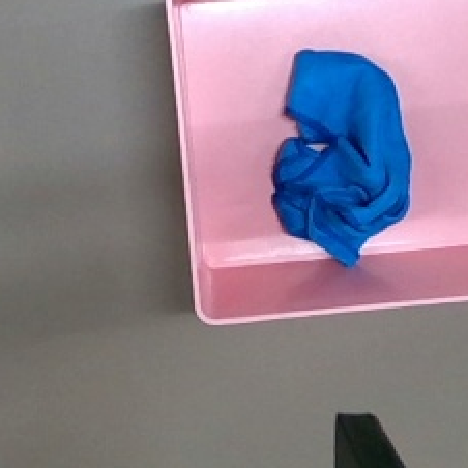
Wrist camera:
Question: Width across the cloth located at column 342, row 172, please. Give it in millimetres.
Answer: The cloth located at column 342, row 172: about 101 millimetres.

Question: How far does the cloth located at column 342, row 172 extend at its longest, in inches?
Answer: I'd guess 6.4 inches.

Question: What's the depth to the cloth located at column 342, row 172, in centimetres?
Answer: Around 62.3 centimetres.

